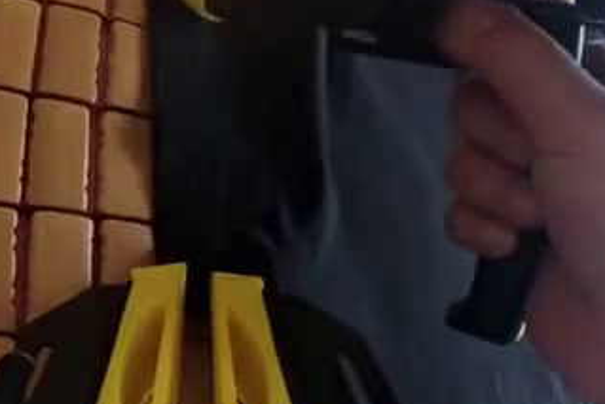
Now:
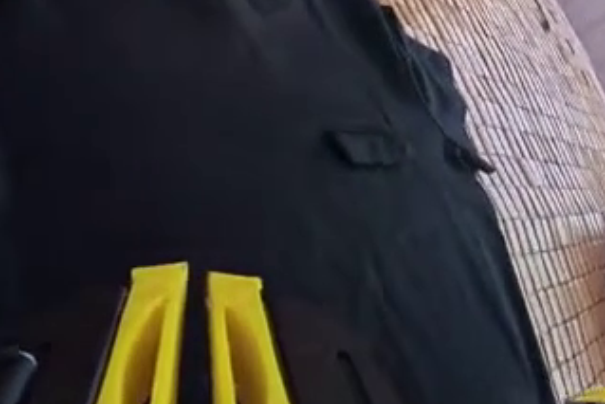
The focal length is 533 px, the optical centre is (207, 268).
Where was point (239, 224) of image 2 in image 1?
[493, 367]
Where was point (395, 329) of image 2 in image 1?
out of view
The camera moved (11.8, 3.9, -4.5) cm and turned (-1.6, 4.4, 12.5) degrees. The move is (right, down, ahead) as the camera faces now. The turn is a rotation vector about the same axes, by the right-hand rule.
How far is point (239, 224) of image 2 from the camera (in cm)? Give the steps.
Same point in image 1: (493, 367)
Lens distortion: too large to triangulate
Estimated depth ~ 31.1 cm
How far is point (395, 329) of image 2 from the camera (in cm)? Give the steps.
Same point in image 1: out of view, so can't triangulate
Estimated depth ~ 35.0 cm
